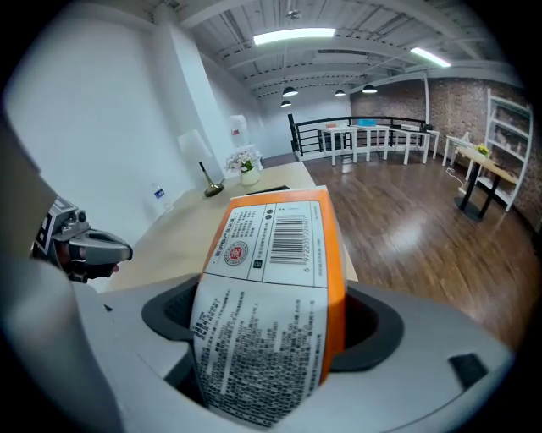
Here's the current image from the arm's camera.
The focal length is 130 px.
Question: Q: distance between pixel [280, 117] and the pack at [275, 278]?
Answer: 5872 mm.

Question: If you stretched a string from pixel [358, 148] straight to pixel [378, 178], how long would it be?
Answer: 1374 mm.

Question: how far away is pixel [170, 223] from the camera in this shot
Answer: 598 mm.

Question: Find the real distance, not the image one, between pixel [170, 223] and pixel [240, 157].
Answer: 519 mm.

